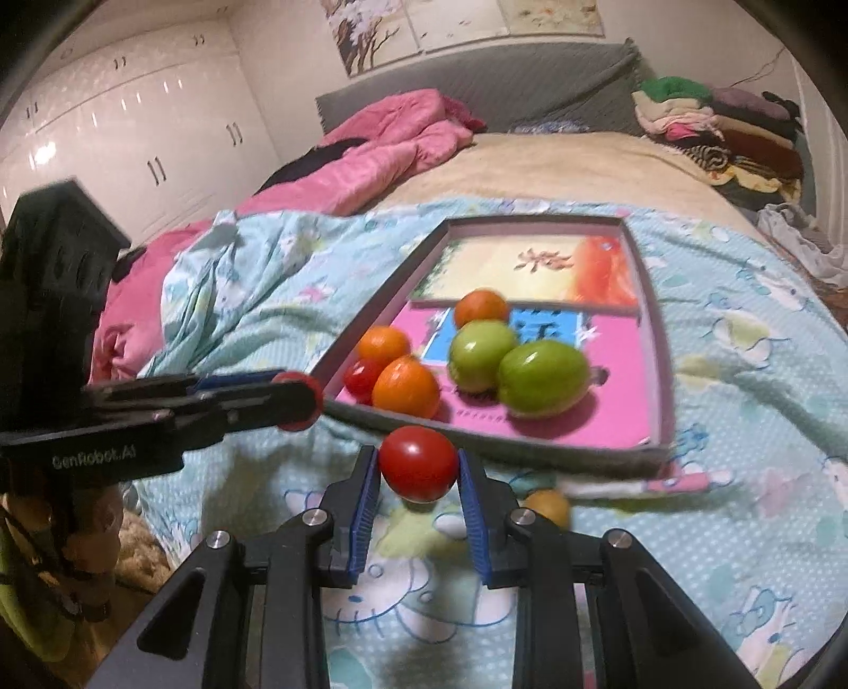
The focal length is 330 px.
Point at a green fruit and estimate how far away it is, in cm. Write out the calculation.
Location: (478, 347)
Opposite edges: (461, 390), (495, 320)
Apparent size = √((495 - 461)² + (390 - 320)²) = 78 px
True size ≈ 4.8 cm
Depth = focal length · true size / apparent size = 330 · 4.8 / 78 = 20.3 cm
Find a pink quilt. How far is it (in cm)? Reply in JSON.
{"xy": [413, 130], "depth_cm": 120.3}
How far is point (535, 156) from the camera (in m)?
0.756
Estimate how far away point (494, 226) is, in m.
0.359
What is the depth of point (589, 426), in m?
0.163
